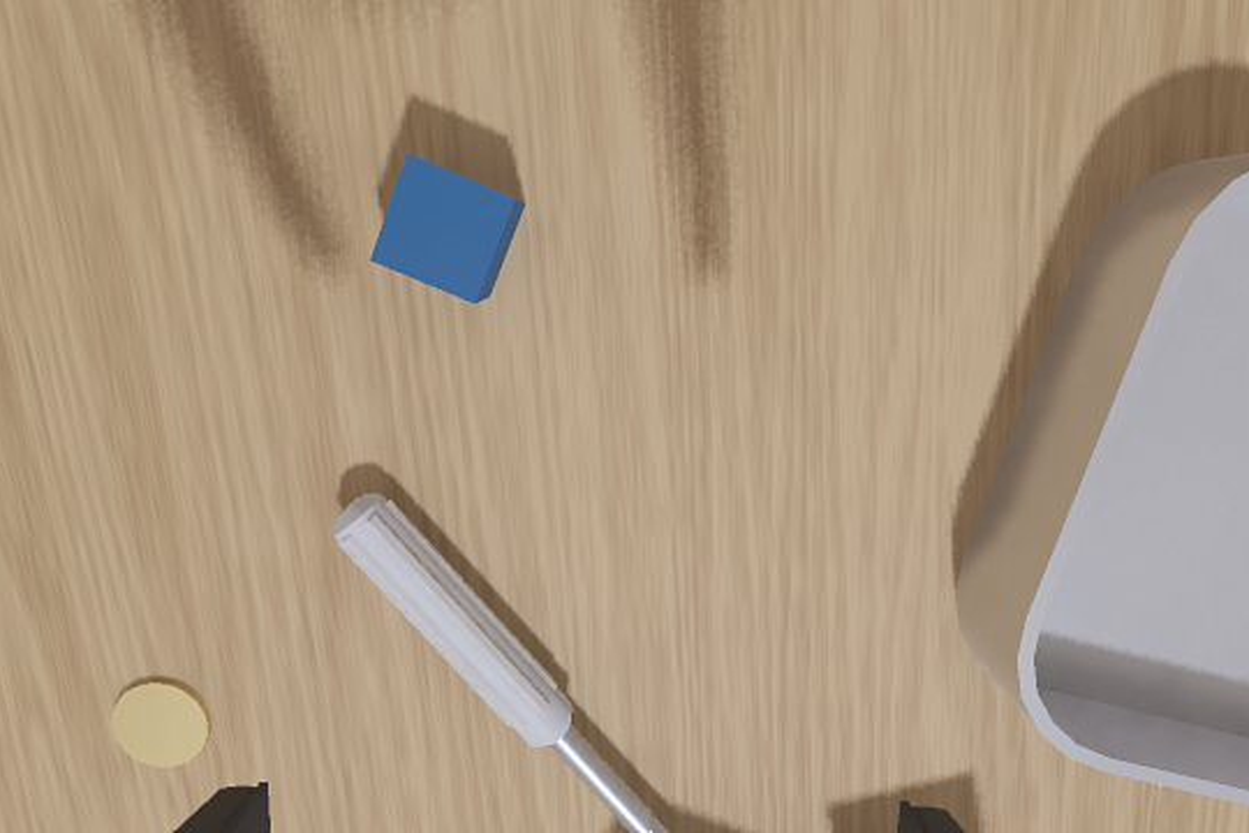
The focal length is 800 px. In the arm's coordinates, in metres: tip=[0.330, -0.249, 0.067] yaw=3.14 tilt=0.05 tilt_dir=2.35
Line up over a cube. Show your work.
Cube: pixel (447, 230)
Where the gripper would land: (593, 525)
Offset right in the picture ≈ -0.031 m
Offset up in the picture ≈ 0.072 m
Picture right, in the arm's axes = (cos(yaw), sin(yaw)) = (cos(3.14), sin(3.14)) = (-1.000, 0.002)
Picture up, in the arm's axes = (-sin(yaw), cos(yaw)) = (-0.002, -1.000)
Move = offset right * picture right + offset up * picture up = -0.031 * (-1.000, 0.002) + 0.072 * (-0.002, -1.000) = (0.031, -0.072) m
New position = tip + move = (0.330, -0.249) + (0.031, -0.072) = (0.361, -0.321) m
Distance to move = sqrt(0.031^2 + (-0.072)^2) = 0.078 m
Lined up before moving (within 0.02 m)? 0.078 >= 0.02, so no
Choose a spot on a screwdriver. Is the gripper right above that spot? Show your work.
Screwdriver: pixel (477, 646)
Where the gripper would land: (593, 525)
Offset right in the picture ≈ -0.028 m
Offset up in the picture ≈ -0.025 m
Picture right, in the arm's axes = (cos(yaw), sin(yaw)) = (cos(3.14), sin(3.14)) = (-1.000, 0.002)
Picture up, in the arm's axes = (-sin(yaw), cos(yaw)) = (-0.002, -1.000)
Move = offset right * picture right + offset up * picture up = -0.028 * (-1.000, 0.002) + (-0.025) * (-0.002, -1.000) = (0.028, 0.025) m
New position = tip + move = (0.330, -0.249) + (0.028, 0.025) = (0.358, -0.224) m
Distance to move = sqrt(0.028^2 + 0.025^2) = 0.038 m
Lined up (within 0.02 m)? 0.038 >= 0.02, so no
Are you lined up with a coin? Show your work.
Coin: pixel (160, 723)
Where the gripper would land: (593, 525)
Offset right in the picture ≈ -0.112 m
Offset up in the picture ≈ -0.055 m
Picture right, in the arm's axes = (cos(yaw), sin(yaw)) = (cos(3.14), sin(3.14)) = (-1.000, 0.002)
Picture up, in the arm's axes = (-sin(yaw), cos(yaw)) = (-0.002, -1.000)
Move = offset right * picture right + offset up * picture up = -0.112 * (-1.000, 0.002) + (-0.055) * (-0.002, -1.000) = (0.112, 0.055) m
New position = tip + move = (0.330, -0.249) + (0.112, 0.055) = (0.442, -0.194) m
Distance to move = sqrt(0.112^2 + 0.055^2) = 0.125 m
Lined up (within 0.02 m)? 0.125 >= 0.02, so no
